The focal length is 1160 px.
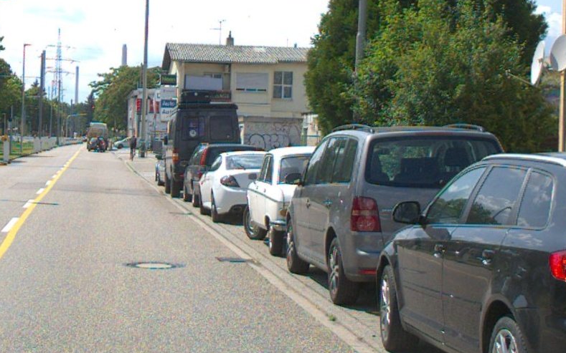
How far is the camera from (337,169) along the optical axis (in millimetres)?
11734

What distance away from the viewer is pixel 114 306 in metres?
10.8

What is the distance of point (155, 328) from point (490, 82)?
23174mm

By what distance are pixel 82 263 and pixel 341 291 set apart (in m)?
4.22

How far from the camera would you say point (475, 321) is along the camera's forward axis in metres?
6.86

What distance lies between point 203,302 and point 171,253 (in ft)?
16.0

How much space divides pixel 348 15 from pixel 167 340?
3282cm

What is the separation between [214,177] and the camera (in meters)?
22.6

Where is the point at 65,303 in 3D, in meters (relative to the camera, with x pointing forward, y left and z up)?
(10.82, 2.04, -1.15)

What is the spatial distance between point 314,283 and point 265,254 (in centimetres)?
340

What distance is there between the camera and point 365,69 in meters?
37.1

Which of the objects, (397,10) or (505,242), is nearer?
(505,242)

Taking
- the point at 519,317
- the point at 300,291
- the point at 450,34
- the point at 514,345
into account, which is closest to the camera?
the point at 519,317

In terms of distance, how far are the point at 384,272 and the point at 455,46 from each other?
23597 mm

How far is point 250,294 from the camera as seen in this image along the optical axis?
11.8 meters

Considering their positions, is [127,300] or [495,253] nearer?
[495,253]

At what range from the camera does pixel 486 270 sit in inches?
265

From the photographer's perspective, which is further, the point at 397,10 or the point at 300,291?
the point at 397,10

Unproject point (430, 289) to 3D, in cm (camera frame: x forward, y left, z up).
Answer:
(779, -95, -71)

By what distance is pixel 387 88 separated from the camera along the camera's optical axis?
122 feet

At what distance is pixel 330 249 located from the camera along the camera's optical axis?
11.7 m

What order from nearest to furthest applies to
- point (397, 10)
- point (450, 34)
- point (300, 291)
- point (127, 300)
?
point (127, 300), point (300, 291), point (450, 34), point (397, 10)

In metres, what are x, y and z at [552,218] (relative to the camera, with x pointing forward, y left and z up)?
(6.06, -1.34, -0.20)
